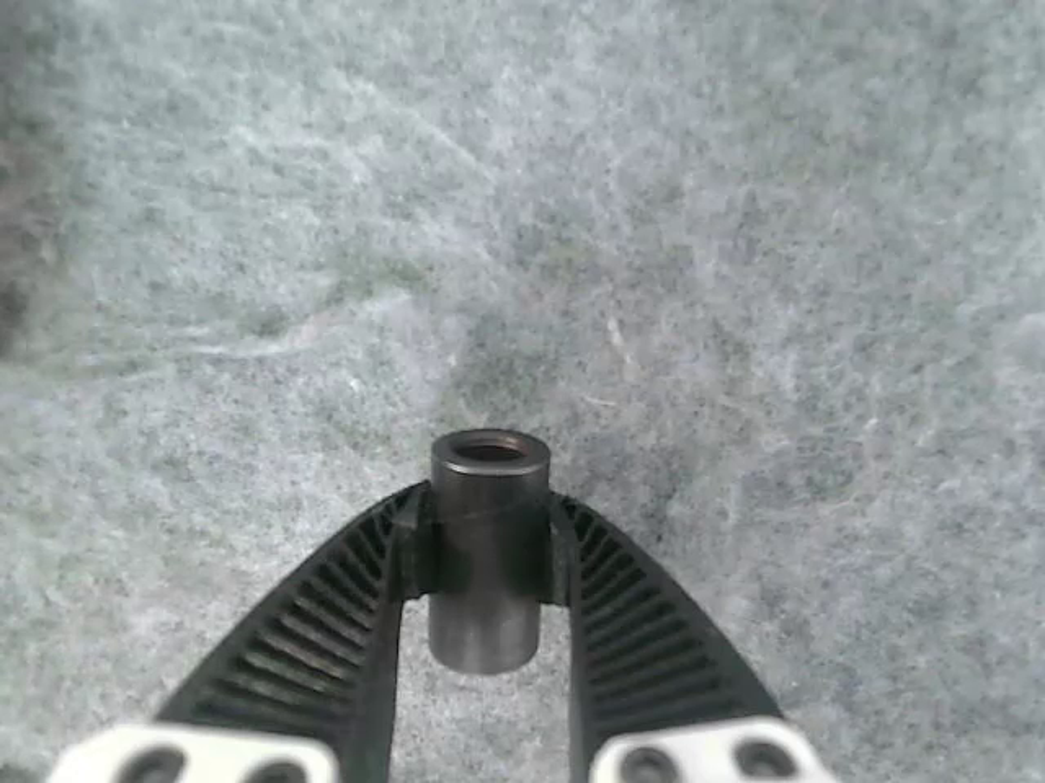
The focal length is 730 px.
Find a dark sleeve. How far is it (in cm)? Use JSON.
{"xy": [487, 482], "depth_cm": 10.8}
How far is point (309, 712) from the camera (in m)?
0.079
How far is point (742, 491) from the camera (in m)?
0.131
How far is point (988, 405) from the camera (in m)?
0.127
